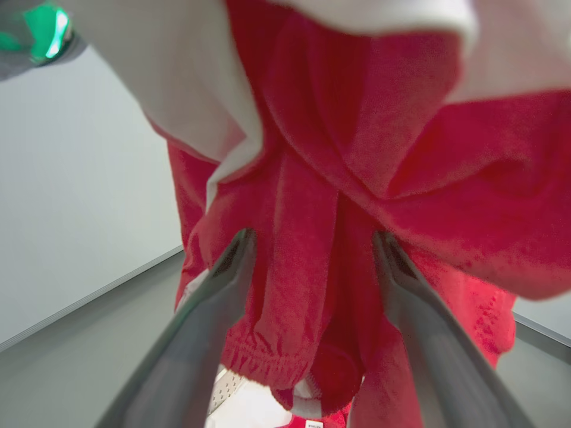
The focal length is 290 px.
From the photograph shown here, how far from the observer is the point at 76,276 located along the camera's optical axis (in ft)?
1.87

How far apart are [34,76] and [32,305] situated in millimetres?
386

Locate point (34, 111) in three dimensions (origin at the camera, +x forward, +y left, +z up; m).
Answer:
(0.421, 0.355, 0.145)

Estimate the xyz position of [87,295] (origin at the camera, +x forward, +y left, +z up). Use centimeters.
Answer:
(60.3, 39.7, -16.5)

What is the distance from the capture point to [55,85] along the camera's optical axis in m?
0.43

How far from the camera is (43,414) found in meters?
0.49

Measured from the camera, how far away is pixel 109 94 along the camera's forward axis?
0.49 m

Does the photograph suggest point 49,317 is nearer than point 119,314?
Yes

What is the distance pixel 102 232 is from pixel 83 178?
0.376ft

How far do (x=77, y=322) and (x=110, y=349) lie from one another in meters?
0.12

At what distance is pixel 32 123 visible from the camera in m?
0.42

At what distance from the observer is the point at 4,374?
54.1cm

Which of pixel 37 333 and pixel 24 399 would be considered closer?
pixel 24 399

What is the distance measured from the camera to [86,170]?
19.98 inches

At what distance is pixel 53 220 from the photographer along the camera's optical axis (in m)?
0.50

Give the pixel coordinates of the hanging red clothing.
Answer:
[428, 178]

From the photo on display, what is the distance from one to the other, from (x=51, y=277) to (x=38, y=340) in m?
0.18

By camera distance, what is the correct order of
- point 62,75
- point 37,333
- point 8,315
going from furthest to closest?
point 37,333
point 8,315
point 62,75
